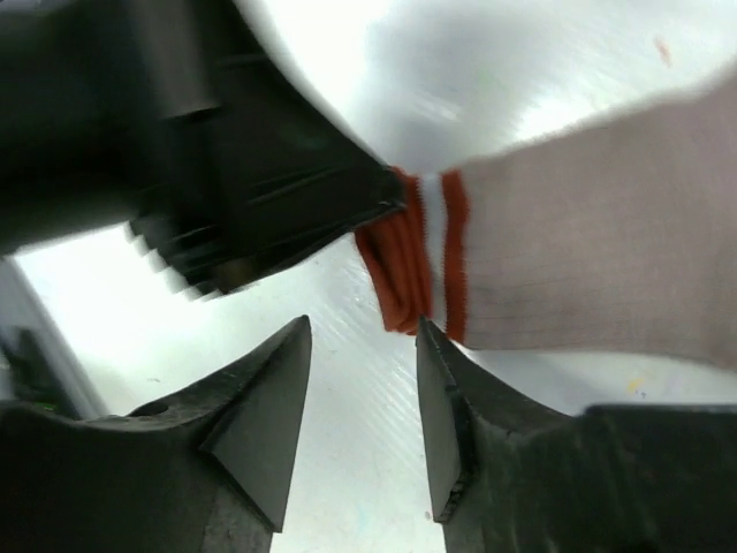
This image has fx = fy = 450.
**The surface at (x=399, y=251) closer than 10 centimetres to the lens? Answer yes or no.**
No

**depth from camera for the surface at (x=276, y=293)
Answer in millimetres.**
248 millimetres

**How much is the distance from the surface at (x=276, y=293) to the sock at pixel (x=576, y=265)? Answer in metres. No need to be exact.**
0.15 metres

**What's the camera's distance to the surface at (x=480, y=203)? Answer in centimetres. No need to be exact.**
19 centimetres

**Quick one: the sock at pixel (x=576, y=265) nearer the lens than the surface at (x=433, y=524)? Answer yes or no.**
Yes

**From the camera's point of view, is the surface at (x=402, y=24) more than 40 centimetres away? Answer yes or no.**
No

